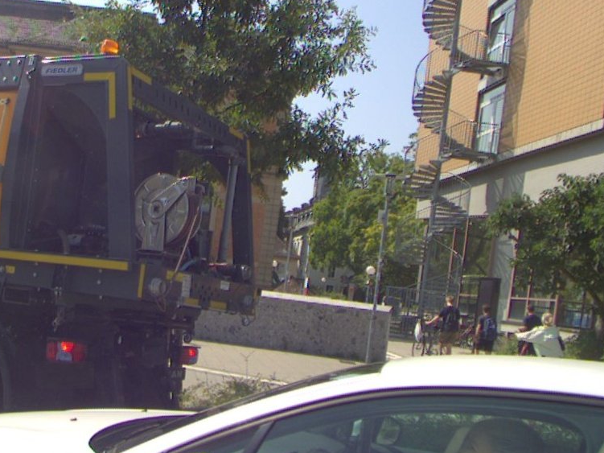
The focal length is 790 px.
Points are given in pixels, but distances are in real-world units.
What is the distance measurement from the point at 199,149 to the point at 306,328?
1265cm

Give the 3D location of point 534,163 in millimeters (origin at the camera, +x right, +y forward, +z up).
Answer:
(8475, 33222, 2192)

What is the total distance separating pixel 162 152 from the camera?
767 centimetres

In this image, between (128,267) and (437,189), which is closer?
(128,267)

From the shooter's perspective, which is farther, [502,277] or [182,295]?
[502,277]

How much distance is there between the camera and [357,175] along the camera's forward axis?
311 inches

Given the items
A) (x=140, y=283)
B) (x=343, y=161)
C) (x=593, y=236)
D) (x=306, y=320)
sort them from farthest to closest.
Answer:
(x=593, y=236) → (x=306, y=320) → (x=343, y=161) → (x=140, y=283)

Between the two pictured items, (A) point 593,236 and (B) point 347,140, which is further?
(A) point 593,236

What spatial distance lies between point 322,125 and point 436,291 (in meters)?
27.3

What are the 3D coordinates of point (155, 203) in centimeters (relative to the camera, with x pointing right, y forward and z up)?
(-109, 586, 17)

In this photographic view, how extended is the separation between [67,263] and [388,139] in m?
3.59

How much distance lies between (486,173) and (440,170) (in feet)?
7.67

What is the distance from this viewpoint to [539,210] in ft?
89.7

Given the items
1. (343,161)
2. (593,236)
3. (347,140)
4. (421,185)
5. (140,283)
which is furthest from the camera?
(421,185)

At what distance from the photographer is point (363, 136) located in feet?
25.8

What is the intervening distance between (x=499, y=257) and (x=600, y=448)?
33501 mm

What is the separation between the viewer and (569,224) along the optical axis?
2979 cm

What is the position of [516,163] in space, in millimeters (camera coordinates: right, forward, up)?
(8202, 34721, 2328)

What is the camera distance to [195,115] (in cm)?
654

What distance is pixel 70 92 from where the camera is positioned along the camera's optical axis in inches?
224

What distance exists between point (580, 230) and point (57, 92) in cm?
2218

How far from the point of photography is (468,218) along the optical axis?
3590cm

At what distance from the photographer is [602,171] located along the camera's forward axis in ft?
94.0
